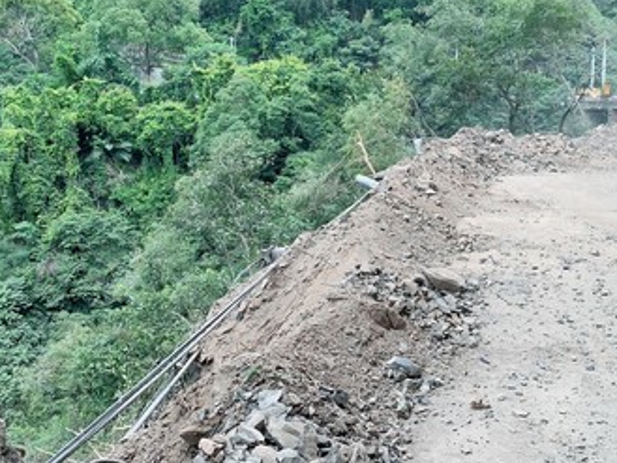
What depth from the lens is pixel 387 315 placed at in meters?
7.10

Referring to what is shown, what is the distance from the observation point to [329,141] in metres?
29.3

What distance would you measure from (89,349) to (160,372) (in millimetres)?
12610

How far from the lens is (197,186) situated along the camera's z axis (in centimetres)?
2085

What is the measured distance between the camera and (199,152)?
32.7m

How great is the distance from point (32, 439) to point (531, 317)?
43.0ft

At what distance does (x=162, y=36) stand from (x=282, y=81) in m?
15.2

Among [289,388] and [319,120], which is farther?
[319,120]

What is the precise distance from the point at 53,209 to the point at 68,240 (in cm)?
421

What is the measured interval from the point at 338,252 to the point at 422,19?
43.7 metres

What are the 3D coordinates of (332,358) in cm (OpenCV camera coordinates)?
(18, 91, 632)

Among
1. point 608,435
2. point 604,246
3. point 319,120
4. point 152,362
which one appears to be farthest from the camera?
point 319,120

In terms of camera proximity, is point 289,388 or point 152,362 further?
point 152,362

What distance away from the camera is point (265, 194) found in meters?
20.3

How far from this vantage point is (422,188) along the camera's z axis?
12.4 metres

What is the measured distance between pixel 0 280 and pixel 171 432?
94.4 ft

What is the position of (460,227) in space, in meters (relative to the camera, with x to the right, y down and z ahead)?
(1.95, -0.05, 11.18)

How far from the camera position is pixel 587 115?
37.4 m

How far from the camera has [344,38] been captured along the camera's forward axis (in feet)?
174

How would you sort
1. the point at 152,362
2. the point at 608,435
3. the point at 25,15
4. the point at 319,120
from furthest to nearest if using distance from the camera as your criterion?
the point at 25,15 → the point at 319,120 → the point at 152,362 → the point at 608,435

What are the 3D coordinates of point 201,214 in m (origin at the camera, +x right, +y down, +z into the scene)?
(-2.44, -0.39, 20.72)

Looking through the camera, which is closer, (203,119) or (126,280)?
(126,280)

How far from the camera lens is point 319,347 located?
6429 mm
